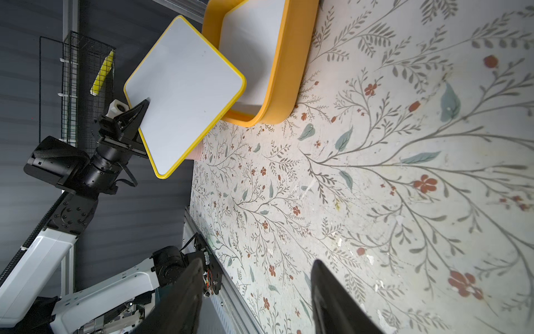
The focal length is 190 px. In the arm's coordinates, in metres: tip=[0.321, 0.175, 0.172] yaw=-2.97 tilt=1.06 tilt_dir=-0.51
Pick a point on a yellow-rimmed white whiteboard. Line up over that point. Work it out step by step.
Yellow-rimmed white whiteboard: pixel (192, 85)
Going straight down, the gripper lands at: (390, 231)
Gap right in the image ≈ -0.234 m
Gap up in the image ≈ 0.203 m
Image right, in the arm's axes = (cos(yaw), sin(yaw)) = (cos(-2.97), sin(-2.97)) = (-0.985, -0.171)
Image up, in the arm's axes = (-sin(yaw), cos(yaw)) = (0.171, -0.985)
Move = gap right · image right + gap up · image up = -0.234 · (-0.985, -0.171) + 0.203 · (0.171, -0.985) = (0.265, -0.160) m
Target = tip + move = (0.321, 0.175) + (0.265, -0.160) = (0.586, 0.015) m
Length of the move = √(0.265² + (-0.160)²) = 0.310 m
Lined up to begin with (within 0.02 m)? 0.310 ≥ 0.02, so no
